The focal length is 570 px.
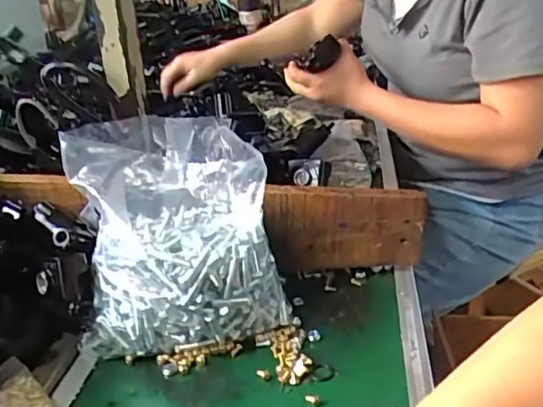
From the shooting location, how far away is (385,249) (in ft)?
1.759

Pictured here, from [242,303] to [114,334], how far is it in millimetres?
103

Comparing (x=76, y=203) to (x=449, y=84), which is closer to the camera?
(x=76, y=203)

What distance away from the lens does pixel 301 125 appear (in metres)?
0.922

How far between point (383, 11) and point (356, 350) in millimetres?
593

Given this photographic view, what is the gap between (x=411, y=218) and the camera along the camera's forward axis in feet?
1.683

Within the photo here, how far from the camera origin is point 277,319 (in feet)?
1.594

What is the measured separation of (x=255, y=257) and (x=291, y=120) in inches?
19.99

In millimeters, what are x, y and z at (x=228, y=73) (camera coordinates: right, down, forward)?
(-82, -248, 1092)

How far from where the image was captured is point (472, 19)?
0.727 meters

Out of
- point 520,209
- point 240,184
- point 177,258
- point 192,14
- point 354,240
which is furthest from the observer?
point 192,14

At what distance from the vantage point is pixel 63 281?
0.450m

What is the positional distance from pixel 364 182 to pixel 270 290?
0.943ft

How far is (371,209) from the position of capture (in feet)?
1.696

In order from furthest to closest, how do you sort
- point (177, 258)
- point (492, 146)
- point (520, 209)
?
point (520, 209)
point (492, 146)
point (177, 258)

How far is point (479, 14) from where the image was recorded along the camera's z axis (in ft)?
2.327

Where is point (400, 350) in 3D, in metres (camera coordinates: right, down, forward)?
(0.102, 0.117, 0.455)

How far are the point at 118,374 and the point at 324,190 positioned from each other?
232 millimetres

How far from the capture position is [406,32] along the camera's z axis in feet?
2.655

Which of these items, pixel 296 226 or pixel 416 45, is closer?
pixel 296 226

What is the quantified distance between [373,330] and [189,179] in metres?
0.200

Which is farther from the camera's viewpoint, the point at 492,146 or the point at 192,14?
the point at 192,14

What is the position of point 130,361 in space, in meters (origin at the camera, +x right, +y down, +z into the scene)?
(-0.114, 0.128, 0.461)
